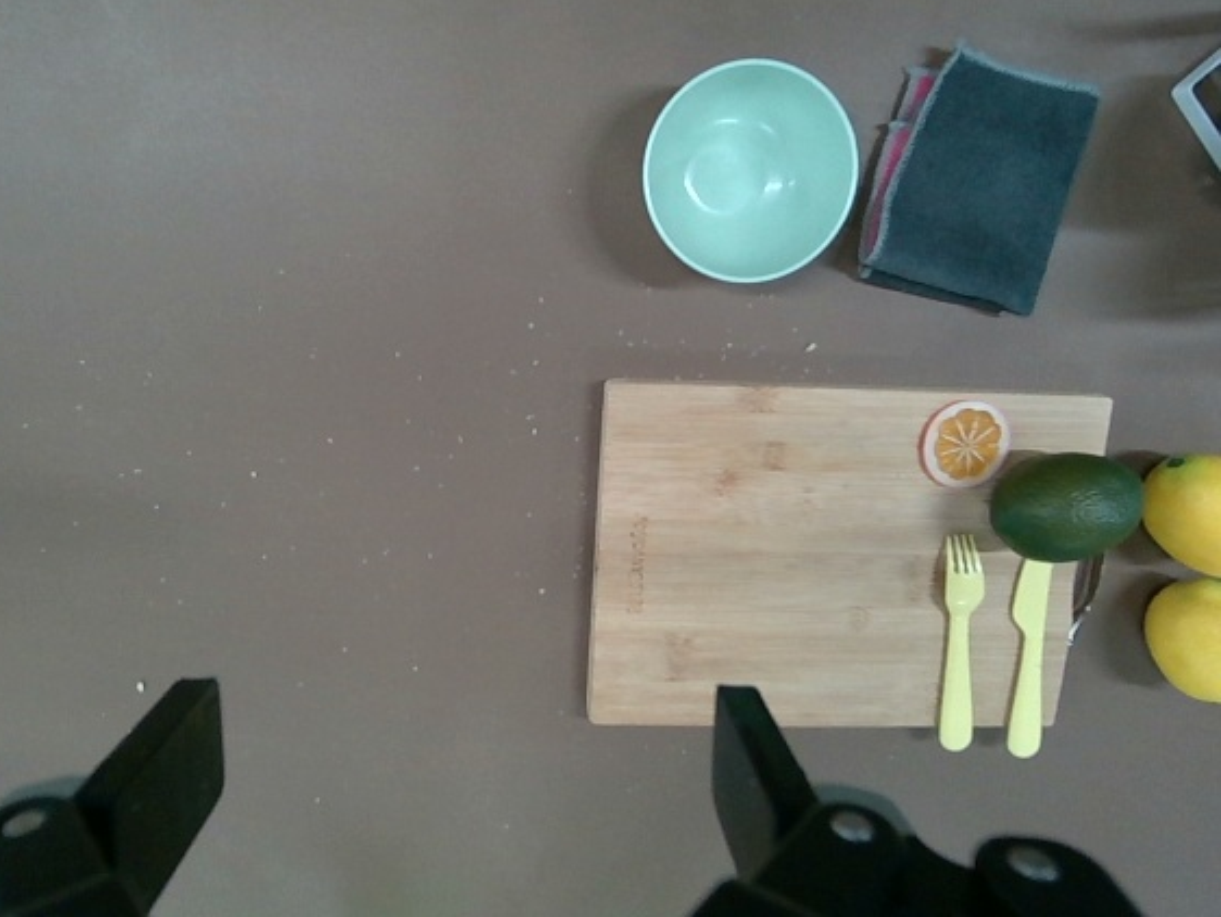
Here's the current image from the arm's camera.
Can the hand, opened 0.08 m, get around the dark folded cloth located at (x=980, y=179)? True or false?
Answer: False.
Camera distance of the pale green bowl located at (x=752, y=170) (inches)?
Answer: Close to 19.6 in.
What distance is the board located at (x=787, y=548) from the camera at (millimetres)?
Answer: Depth: 547 mm.
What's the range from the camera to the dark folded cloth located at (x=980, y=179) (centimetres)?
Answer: Close to 49.9 cm.
